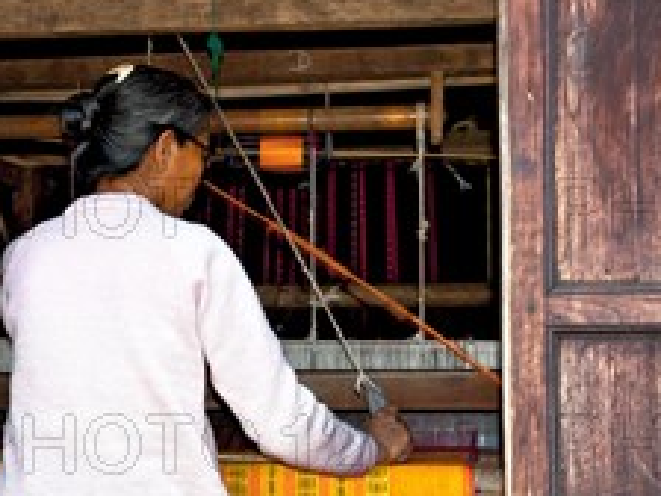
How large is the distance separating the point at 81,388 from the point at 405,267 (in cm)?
269

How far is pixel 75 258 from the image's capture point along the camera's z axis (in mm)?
3214

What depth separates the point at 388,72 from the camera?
4.78 m

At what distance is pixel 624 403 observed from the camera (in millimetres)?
2785

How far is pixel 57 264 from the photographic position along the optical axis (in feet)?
10.6

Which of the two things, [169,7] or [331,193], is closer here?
[169,7]

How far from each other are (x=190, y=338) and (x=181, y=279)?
133mm

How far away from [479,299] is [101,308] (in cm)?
215

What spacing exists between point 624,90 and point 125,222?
3.46 feet

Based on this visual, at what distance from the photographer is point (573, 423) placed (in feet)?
9.17

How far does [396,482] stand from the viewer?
3.79 meters

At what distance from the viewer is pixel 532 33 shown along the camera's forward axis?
9.45ft

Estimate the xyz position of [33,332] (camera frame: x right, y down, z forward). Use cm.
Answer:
(-63, 18, 325)

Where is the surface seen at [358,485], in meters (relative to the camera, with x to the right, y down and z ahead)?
(0.07, 0.59, 3.83)

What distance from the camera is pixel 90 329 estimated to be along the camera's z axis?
10.4ft

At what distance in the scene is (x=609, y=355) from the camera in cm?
280

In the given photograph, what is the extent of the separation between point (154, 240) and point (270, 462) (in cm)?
89

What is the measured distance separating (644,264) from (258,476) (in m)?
1.40

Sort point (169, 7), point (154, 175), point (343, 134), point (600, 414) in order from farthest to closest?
point (343, 134) → point (169, 7) → point (154, 175) → point (600, 414)

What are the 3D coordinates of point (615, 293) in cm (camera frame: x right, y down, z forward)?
(51, 8, 279)

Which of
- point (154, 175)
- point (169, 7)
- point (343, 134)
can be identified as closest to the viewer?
point (154, 175)

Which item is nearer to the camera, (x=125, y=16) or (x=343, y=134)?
(x=125, y=16)
